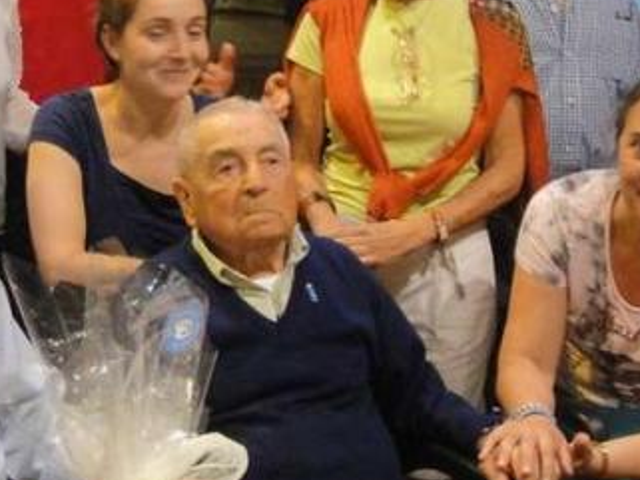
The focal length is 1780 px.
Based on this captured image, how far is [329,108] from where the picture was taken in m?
3.27

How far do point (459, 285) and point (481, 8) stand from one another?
20.1 inches

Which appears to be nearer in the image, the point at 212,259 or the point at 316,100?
the point at 212,259

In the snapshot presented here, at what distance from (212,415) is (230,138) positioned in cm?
41

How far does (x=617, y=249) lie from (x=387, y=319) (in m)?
0.43

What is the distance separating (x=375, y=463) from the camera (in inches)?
106

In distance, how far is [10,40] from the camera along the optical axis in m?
3.16

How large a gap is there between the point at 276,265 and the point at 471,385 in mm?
733

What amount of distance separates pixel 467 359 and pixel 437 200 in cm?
30

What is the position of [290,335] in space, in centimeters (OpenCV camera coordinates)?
(-5, 14, 268)

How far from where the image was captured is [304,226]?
10.7 feet

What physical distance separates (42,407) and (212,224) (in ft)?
1.41

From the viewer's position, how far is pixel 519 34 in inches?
130

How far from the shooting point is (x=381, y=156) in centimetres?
325

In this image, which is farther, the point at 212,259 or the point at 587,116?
the point at 587,116

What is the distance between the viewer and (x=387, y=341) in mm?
2778

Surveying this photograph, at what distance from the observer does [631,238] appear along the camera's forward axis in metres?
2.94

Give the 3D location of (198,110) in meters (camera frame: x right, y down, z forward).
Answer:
(-0.21, -0.23, 3.09)

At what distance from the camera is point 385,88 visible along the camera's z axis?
324cm

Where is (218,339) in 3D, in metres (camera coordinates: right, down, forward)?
(-0.15, 0.15, 2.65)
